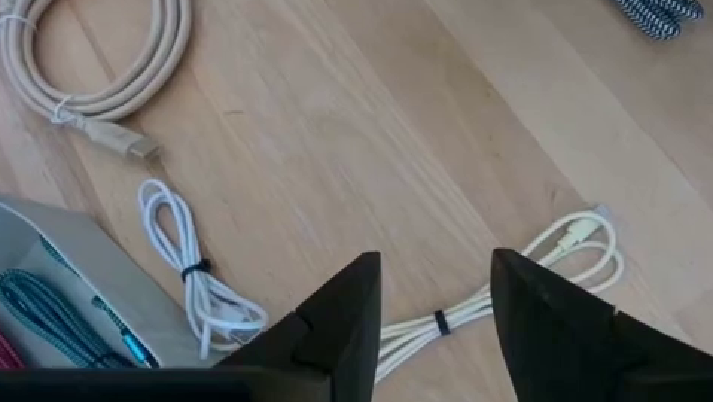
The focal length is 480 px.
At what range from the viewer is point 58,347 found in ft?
0.948

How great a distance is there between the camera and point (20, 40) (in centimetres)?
33.1

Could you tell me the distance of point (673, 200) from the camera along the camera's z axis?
227mm

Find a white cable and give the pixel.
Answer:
[563, 246]

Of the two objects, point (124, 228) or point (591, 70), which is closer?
point (591, 70)

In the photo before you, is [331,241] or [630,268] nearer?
[630,268]

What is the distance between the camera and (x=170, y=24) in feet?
1.003

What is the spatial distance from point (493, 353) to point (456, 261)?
0.162 feet

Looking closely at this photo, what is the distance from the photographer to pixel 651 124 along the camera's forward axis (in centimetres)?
23.5

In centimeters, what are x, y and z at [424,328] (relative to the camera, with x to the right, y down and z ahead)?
(3.6, 6.5, 24.7)

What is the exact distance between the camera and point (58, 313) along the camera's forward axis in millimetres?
295

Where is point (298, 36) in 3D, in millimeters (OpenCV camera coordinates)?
(-35, -101, 295)

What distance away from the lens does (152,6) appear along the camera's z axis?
0.311m

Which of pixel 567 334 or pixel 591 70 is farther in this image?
pixel 591 70

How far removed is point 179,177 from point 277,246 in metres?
0.079

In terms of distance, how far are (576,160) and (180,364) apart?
0.741 feet

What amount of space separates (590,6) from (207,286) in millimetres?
263

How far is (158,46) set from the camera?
12.12 inches
